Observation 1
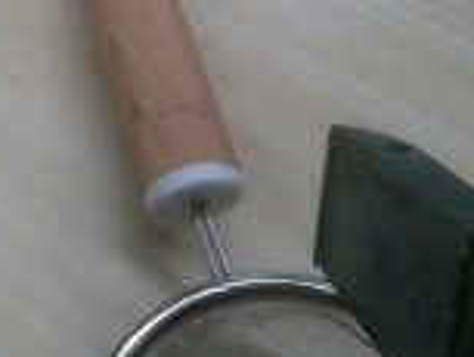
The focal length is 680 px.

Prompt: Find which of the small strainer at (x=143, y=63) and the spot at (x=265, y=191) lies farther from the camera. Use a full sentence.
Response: Of the small strainer at (x=143, y=63) and the spot at (x=265, y=191), the one with the larger depth is the spot at (x=265, y=191).

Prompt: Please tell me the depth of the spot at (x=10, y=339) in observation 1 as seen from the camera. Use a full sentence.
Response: The camera is separated from the spot at (x=10, y=339) in observation 1 by 13.5 centimeters.

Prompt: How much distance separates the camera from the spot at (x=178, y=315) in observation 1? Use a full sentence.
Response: From the look of it, the spot at (x=178, y=315) in observation 1 is 13.4 centimeters from the camera.

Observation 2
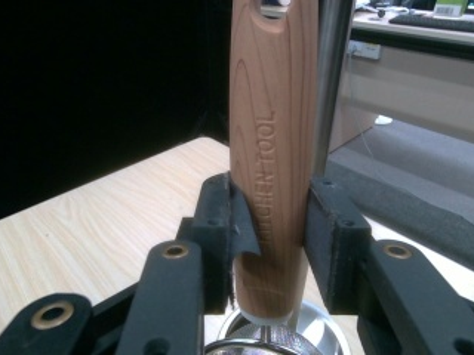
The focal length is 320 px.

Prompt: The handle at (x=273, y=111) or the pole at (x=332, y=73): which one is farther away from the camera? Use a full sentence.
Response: As for the handle at (x=273, y=111) and the pole at (x=332, y=73), the farther away is the pole.

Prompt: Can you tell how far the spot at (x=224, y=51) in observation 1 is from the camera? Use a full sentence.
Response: The distance between the lens and the spot at (x=224, y=51) in observation 1 is 18.4 centimeters.

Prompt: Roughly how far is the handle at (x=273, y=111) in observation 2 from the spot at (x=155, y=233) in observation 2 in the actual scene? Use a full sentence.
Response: The segment joining the handle at (x=273, y=111) in observation 2 and the spot at (x=155, y=233) in observation 2 has a length of 44.9 centimeters.

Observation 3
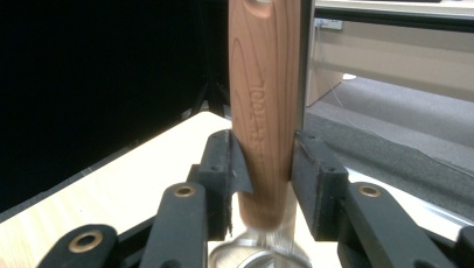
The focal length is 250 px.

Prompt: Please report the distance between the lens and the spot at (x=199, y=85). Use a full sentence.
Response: The spot at (x=199, y=85) lies at roughly 149.1 centimeters from the camera.

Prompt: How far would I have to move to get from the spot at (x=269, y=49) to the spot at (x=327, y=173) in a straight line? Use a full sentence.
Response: Measured in 3D, the distance from the spot at (x=269, y=49) to the spot at (x=327, y=173) is 4.2 centimeters.

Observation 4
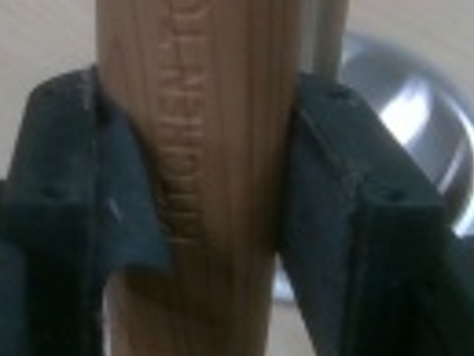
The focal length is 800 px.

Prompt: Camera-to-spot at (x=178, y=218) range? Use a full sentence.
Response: The distance between the camera and the spot at (x=178, y=218) comes out to 9.4 centimeters.

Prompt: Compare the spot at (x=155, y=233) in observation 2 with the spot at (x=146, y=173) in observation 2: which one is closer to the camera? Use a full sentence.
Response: Looking at the spot at (x=155, y=233) in observation 2 and the spot at (x=146, y=173) in observation 2, the camera sits closer to the spot at (x=155, y=233) in observation 2.

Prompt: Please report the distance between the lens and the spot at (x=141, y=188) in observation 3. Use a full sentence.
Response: The distance between the lens and the spot at (x=141, y=188) in observation 3 is 51.2 centimeters.

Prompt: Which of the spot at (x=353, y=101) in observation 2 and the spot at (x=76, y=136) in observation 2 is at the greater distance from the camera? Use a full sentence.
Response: Of the spot at (x=353, y=101) in observation 2 and the spot at (x=76, y=136) in observation 2, the camera is farther from the spot at (x=353, y=101) in observation 2.

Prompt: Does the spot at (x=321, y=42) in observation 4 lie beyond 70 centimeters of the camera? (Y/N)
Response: N

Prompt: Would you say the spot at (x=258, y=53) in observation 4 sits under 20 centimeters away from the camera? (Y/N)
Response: Y

